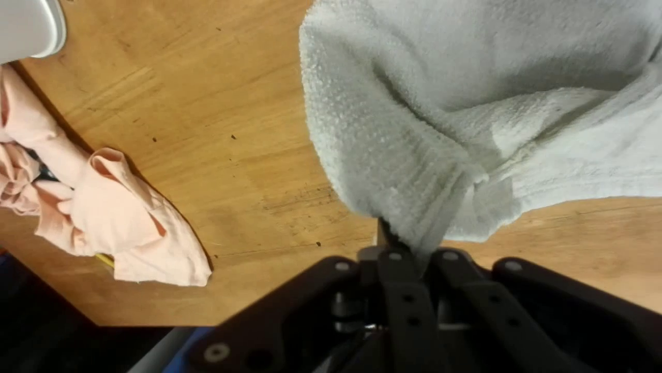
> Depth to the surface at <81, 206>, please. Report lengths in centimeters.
43.3 centimetres, roughly.
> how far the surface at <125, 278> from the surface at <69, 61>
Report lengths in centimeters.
roughly 33.1 centimetres
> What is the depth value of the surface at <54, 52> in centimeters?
Roughly 33.4 centimetres.
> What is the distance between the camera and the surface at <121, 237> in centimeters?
45.2 centimetres.
